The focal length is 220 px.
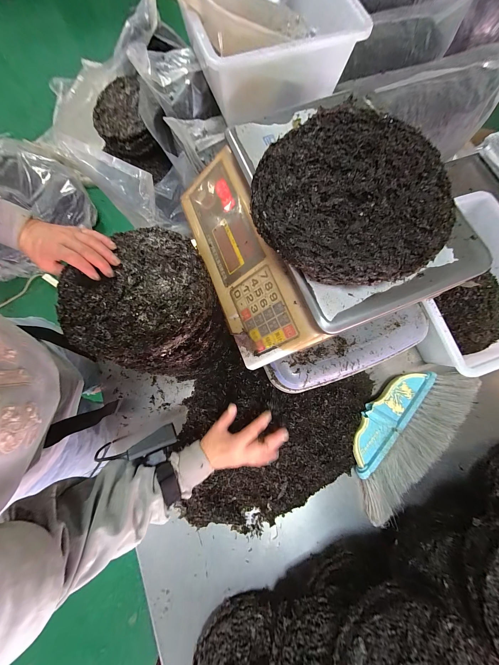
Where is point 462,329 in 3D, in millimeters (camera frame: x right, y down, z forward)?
(470, -6, 485)

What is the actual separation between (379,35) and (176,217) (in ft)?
2.21

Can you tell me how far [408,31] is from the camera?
0.55 m

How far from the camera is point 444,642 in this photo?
0.957 ft

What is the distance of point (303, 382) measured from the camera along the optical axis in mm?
353

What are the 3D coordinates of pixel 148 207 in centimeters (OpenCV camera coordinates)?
(-23.1, -28.7, 50.5)

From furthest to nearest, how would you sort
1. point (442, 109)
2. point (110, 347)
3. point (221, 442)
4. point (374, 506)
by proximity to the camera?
point (442, 109) > point (374, 506) > point (221, 442) > point (110, 347)

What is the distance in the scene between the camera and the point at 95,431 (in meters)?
0.48

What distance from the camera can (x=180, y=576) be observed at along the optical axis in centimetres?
42.1

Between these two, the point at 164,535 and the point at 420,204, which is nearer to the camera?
the point at 420,204

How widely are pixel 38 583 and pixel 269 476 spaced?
0.33 m

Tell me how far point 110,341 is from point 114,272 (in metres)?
0.11

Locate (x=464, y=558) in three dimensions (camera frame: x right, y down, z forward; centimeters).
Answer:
(34.3, 36.1, 35.0)

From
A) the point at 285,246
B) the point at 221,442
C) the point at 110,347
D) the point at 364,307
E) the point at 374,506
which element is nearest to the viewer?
the point at 285,246

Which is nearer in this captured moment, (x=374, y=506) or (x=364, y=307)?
(x=364, y=307)

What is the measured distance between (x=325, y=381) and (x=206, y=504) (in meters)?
0.34

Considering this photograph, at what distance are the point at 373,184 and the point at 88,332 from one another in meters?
0.39

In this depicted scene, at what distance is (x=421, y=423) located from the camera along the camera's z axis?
0.46 meters

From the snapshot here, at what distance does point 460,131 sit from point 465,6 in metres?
0.30

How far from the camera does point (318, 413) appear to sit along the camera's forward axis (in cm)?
43.5

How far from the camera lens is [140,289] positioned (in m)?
0.31

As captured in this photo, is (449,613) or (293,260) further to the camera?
(449,613)

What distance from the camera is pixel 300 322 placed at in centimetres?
28.0
